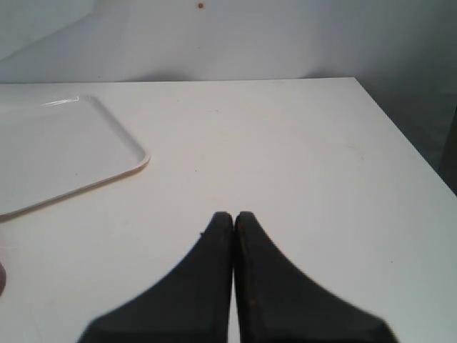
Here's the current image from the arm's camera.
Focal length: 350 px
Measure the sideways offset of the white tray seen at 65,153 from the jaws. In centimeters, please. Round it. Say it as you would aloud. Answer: twenty-two centimetres to the left
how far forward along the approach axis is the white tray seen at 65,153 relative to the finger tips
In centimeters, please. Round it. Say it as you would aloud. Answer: thirty-five centimetres
